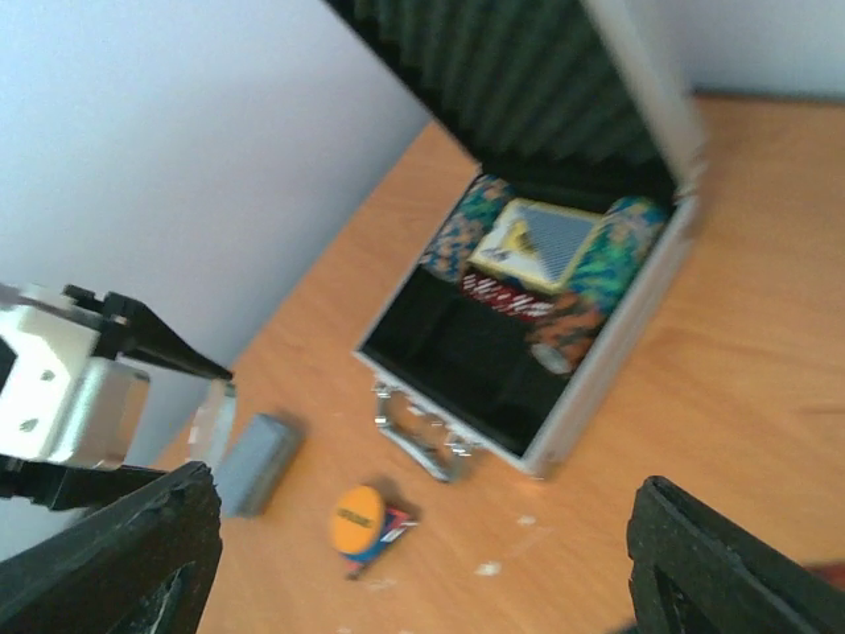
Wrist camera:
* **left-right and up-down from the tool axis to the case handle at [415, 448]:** left: 1.0 cm, down: 19.9 cm
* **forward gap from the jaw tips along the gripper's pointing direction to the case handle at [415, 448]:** 23.0 cm
